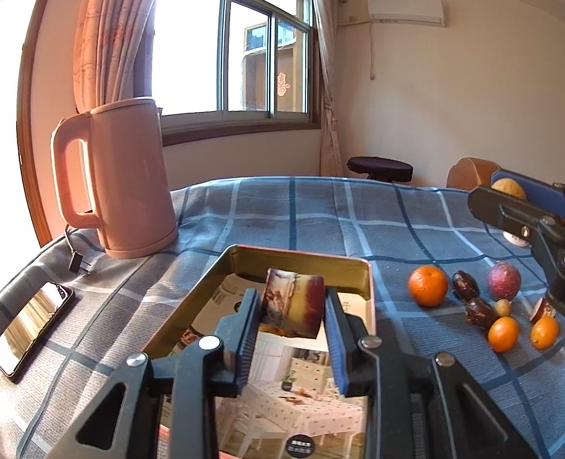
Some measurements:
What's the depth to the checked cloth at (298, 215)?
Answer: 0.405 m from the camera.
What's the range from the camera to the open tin at (361, 265)?
Answer: About 0.233 m.
distance camera the pink kettle at (125, 182)
Answer: Around 0.293 m.
How far does point (312, 231) lie from the point of view of this shot?
Answer: Somewhere near 0.376 m.
Tell me: point (168, 138) or point (425, 378), which is nearer the camera?
Answer: That's point (425, 378).
How far into the scene is point (324, 169), counting from the camera?
Answer: Roughly 2.436 m.
does the camera sit more than 1 m from point (339, 162)
(yes/no)
Answer: yes
